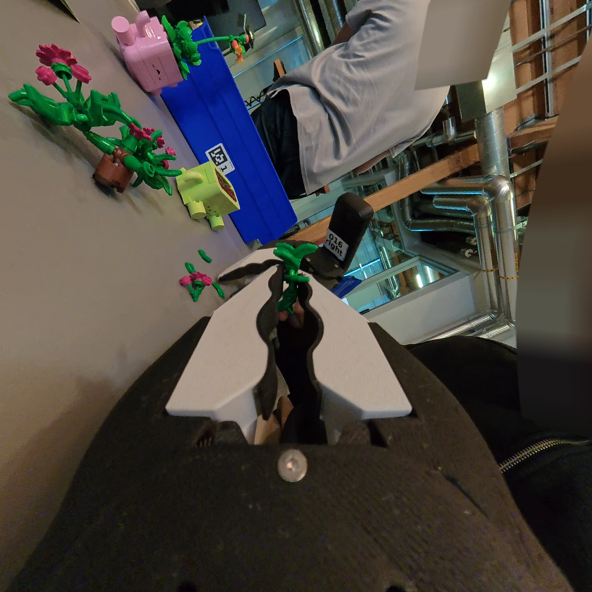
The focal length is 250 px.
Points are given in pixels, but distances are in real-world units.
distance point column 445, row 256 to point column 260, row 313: 13.6 ft
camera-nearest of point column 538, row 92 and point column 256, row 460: point column 256, row 460
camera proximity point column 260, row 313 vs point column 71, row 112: point column 260, row 313
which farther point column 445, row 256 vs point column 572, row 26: point column 445, row 256
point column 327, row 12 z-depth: 13.5 ft
